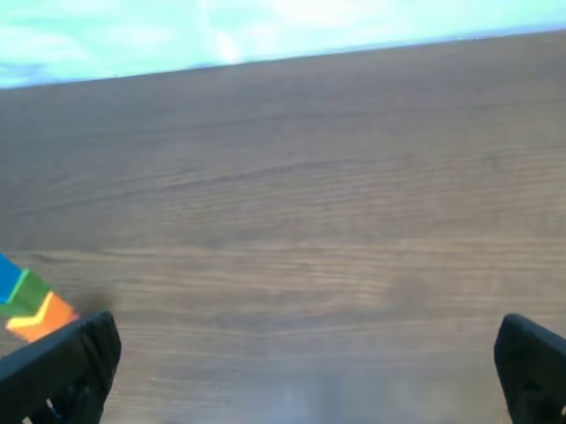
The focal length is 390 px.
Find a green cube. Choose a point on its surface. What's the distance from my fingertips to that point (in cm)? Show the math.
Where the fingertips would meet: at (308, 330), depth ≈ 9.8 cm
Green cube: at (30, 292), depth ≈ 32.1 cm
Ahead = object depth − fingertip depth = 32.1 − 9.8 = 22.3 cm
Right of the fingertips ≈ -23.4 cm
Down from the fingertips ≈ 3.5 cm
Straight-line distance = √(ahead² + right² + down²) = √(22.3² + (-23.4)² + 3.5²) = 32.5 cm
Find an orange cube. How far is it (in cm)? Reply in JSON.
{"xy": [32, 328], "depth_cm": 32.7}
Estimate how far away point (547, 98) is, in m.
0.460
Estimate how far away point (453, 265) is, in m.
0.343
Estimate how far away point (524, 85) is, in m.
0.481
